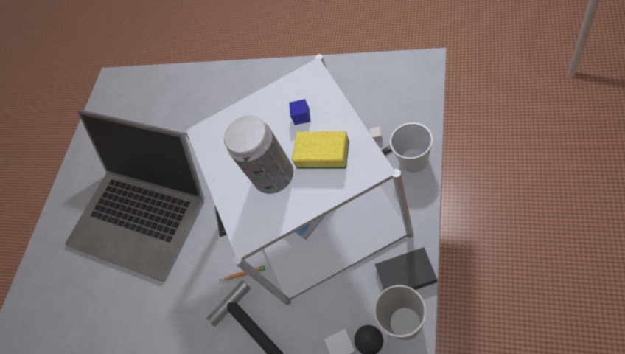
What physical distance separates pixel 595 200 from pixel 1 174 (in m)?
2.546

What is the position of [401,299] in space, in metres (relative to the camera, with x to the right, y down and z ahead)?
(0.171, 0.236, 0.946)

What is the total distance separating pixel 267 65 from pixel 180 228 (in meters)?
0.516

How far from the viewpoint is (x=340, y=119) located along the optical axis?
0.888 meters

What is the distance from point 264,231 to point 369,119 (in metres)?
0.507

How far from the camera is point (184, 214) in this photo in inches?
47.61

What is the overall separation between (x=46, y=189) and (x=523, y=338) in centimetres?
205.6

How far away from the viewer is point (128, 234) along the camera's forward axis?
4.013 ft

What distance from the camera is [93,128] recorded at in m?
1.228

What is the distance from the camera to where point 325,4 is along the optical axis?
2.351 meters

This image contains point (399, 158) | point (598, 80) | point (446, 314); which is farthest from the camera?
point (598, 80)

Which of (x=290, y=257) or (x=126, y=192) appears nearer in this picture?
(x=290, y=257)

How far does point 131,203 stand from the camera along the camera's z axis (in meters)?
1.264

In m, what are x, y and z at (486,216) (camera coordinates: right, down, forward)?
(0.596, 0.135, 1.680)

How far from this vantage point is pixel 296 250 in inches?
42.92

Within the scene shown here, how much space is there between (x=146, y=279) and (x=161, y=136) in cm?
34.1

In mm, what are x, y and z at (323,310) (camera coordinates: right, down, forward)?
(24, 277, 1025)

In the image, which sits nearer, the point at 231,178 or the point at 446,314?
the point at 231,178

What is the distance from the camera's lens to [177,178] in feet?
3.945

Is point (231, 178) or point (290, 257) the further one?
point (290, 257)

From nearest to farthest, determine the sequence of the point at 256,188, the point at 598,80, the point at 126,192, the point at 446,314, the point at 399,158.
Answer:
the point at 256,188
the point at 399,158
the point at 126,192
the point at 446,314
the point at 598,80

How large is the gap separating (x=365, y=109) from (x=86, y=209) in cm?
77.3

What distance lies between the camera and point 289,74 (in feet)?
3.175
